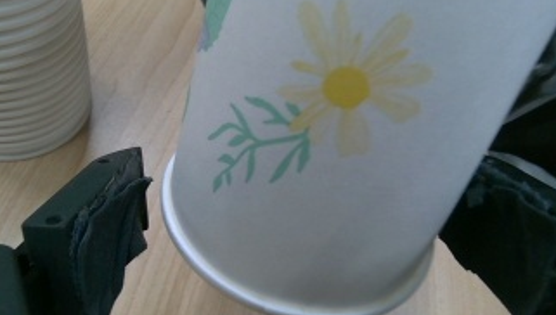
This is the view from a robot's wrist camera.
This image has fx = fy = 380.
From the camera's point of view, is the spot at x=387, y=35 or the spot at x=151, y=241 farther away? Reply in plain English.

The spot at x=151, y=241 is the farther one.

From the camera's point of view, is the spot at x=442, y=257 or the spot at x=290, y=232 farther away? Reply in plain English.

The spot at x=442, y=257 is the farther one.

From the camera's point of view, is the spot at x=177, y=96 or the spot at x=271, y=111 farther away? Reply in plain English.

The spot at x=177, y=96 is the farther one.

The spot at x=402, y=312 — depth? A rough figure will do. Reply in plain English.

Its depth is about 20 cm.

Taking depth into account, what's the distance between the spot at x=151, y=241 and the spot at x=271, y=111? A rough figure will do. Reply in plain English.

It's about 13 cm.

